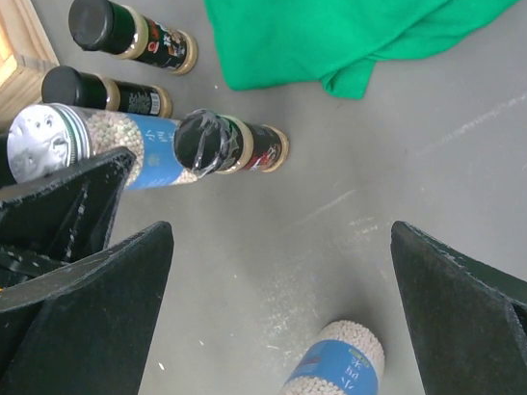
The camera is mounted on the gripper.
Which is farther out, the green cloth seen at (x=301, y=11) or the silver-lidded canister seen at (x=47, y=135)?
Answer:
That's the green cloth.
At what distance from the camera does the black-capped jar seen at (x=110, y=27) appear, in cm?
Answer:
It's 25.9 centimeters away.
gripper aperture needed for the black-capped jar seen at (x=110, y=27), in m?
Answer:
Close to 0.035 meters.
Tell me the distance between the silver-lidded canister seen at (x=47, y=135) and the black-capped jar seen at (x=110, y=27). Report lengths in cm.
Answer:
Best guess: 9.0 centimeters.
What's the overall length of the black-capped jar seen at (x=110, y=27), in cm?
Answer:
I'd say 10.7 centimeters.
